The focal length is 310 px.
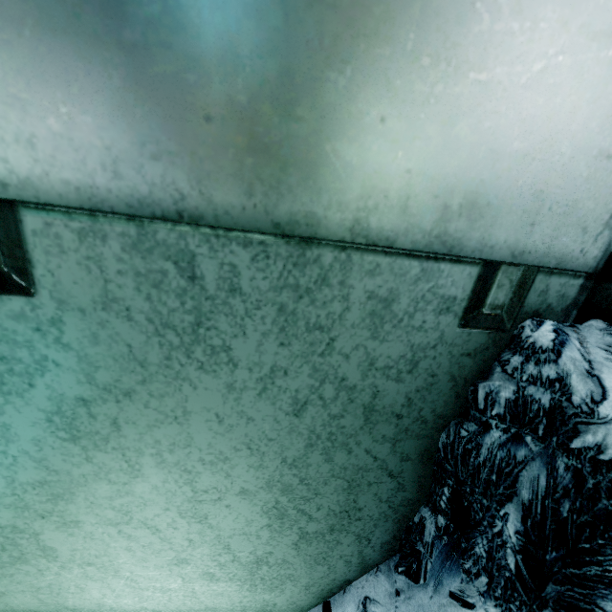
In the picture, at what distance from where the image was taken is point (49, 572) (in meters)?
0.88

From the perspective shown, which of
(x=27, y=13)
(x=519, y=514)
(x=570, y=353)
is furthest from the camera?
(x=519, y=514)

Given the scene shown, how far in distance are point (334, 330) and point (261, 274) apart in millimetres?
202

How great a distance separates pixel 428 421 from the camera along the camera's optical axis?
837 millimetres

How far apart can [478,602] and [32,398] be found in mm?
1167

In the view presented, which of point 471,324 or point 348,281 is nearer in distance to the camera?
point 348,281

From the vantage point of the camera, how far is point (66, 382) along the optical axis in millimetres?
633

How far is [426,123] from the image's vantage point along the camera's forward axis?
0.52 m

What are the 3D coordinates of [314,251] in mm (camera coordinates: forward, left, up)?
(592, -16, 104)

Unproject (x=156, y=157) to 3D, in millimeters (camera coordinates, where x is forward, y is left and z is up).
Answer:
(490, 240, 238)

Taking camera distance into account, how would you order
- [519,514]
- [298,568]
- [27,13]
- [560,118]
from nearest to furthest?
1. [27,13]
2. [560,118]
3. [519,514]
4. [298,568]

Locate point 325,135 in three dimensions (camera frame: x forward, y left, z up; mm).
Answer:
(511, -33, 285)

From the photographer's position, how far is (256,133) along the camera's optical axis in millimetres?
496

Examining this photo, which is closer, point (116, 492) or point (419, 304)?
point (419, 304)

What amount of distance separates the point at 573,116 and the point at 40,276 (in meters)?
1.00

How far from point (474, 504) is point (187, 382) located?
2.62 ft

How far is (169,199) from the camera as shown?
1.70ft

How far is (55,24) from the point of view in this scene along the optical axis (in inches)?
16.1

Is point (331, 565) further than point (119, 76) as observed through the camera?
Yes

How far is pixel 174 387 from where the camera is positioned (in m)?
0.68

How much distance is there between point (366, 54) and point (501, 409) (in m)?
0.78

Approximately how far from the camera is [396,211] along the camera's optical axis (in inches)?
22.9

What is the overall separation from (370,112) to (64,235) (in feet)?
1.82
